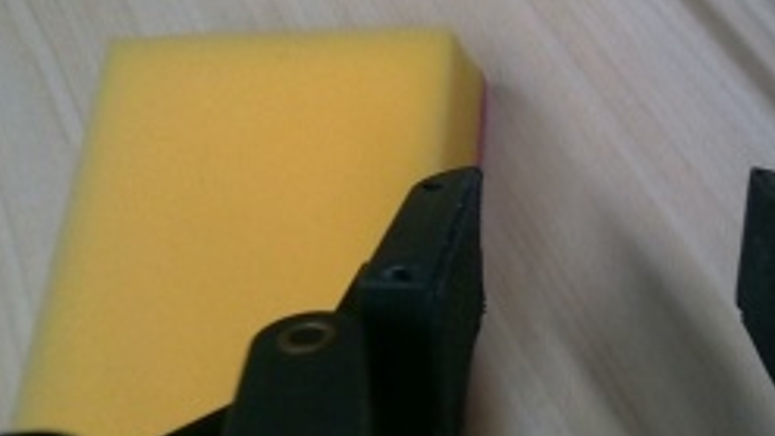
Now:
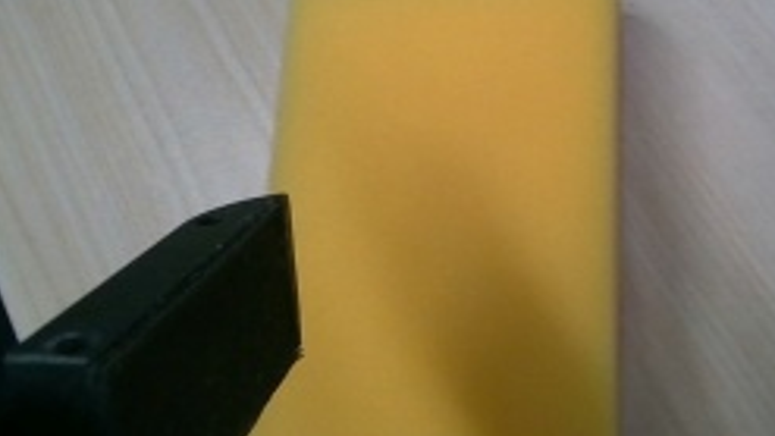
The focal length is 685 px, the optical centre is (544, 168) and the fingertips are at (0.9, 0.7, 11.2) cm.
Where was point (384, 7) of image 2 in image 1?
[202, 74]
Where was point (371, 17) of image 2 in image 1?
[187, 84]
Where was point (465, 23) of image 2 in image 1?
[288, 95]
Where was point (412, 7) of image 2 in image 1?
[232, 75]
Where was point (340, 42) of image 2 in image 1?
[150, 111]
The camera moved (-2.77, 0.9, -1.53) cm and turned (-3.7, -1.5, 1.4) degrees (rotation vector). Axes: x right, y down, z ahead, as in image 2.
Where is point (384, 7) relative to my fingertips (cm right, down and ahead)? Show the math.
Same point in image 1: (202, 74)
Lens distortion: small
Corrected for the turn = (202, 74) rotated by (3.7, 1.5, -1.4) degrees = (218, 38)
Parallax in x = 218 - 384 = -166 px
Pixels from centre = 218 - 544 = -326 px
Depth = (focal length · move right - pixels from centre · move ahead) / parallax = (685 · (-2.77) - (-326) · (-1.53)) / (-166) = (-1897.45 - 498.78) / (-166) = -2396.23 / (-166) = 14.4 cm
Right of the camera = (x - centre x) · depth / focal length = (384 - 544) · 14.4 / 685 = -3.4 cm
Down from the camera = (y - centre y) · depth / focal length = (7 - 168) · 14.4 / 685 = -3.4 cm
From the fingertips = (right, down, depth) - fingertips = (-3.4, -3.4, 14.4) - (0.9, 0.7, 11.2) = (-4.3, -4.1, 3.2) cm
Between the fingers? no
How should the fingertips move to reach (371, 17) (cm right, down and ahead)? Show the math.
Same point in image 1: (187, 84)
Lens distortion: small
Corrected for the turn = (187, 84) rotated by (3.7, 1.5, -1.4) degrees = (204, 49)
Parallax in x = 204 - 371 = -167 px
Pixels from centre = 204 - 544 = -340 px
Depth = (focal length · move right - pixels from centre · move ahead) / parallax = (685 · (-2.77) - (-340) · (-1.53)) / (-167) = (-1897.45 - 520.2) / (-167) = -2417.65 / (-167) = 14.5 cm
Right of the camera = (x - centre x) · depth / focal length = (371 - 544) · 14.5 / 685 = -3.7 cm
Down from the camera = (y - centre y) · depth / focal length = (17 - 168) · 14.5 / 685 = -3.2 cm
From the fingertips = (right, down, depth) - fingertips = (-3.7, -3.2, 14.5) - (0.9, 0.7, 11.2) = (-4.6, -3.9, 3.3) cm
Between the fingers? no
